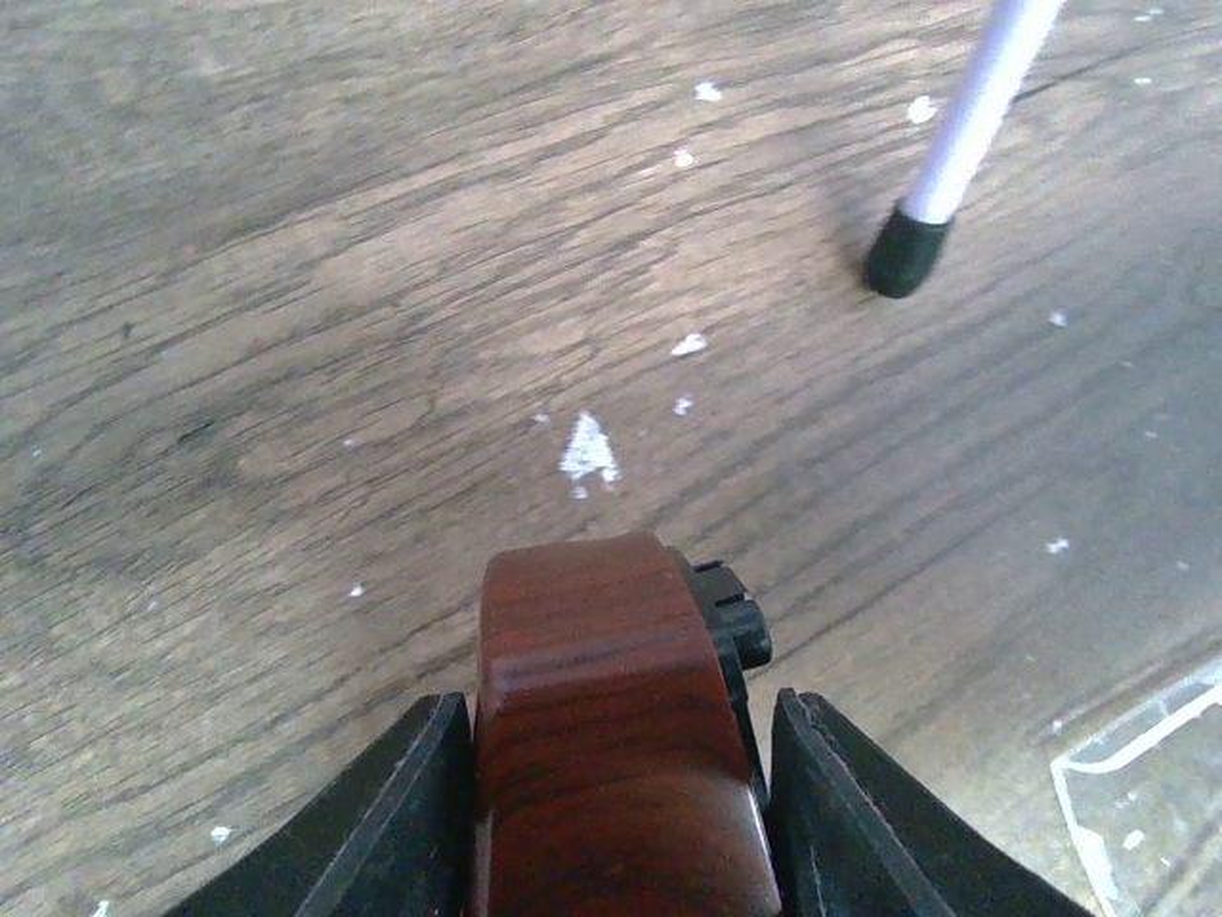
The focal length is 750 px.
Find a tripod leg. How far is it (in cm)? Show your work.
Pixel: (905, 249)
Opposite edges: (939, 131), (983, 153)
Size in the image = sqrt((983 - 939)^2 + (153 - 131)^2) = 49 px
Actual size: about 1.3 cm
Distance = focal length * actual size / size in the image = 750 * 1.3 / 49 = 19.9 cm
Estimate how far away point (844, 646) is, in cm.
22.2
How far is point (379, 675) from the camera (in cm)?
17.9
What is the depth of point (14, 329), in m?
0.159
